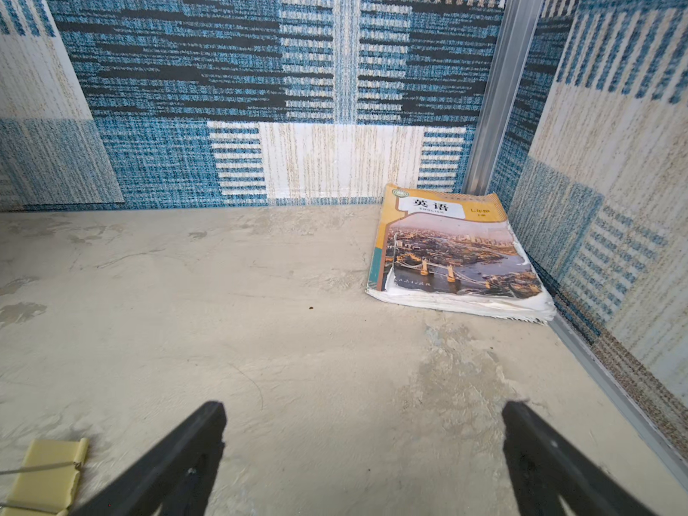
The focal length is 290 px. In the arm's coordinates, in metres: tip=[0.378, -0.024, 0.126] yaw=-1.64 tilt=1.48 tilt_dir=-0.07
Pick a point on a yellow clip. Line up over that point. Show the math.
Yellow clip: pixel (49, 474)
Spot straight below the gripper: below the image
Offset right in the image ≈ -0.178 m
Offset up in the image ≈ 0.024 m
Image right, in the arm's axes = (cos(yaw), sin(yaw)) = (cos(-1.64), sin(-1.64)) = (-0.069, -0.998)
Image up, in the arm's axes = (-sin(yaw), cos(yaw)) = (0.998, -0.069)
Move = offset right · image right + offset up · image up = -0.178 · (-0.069, -0.998) + 0.024 · (0.998, -0.069) = (0.036, 0.176) m
New position = tip + move = (0.378, -0.024) + (0.036, 0.176) = (0.414, 0.152) m
Length of the move = √(0.036² + 0.176²) = 0.180 m
Already lined up (within 0.02 m)? 0.180 ≥ 0.02, so no
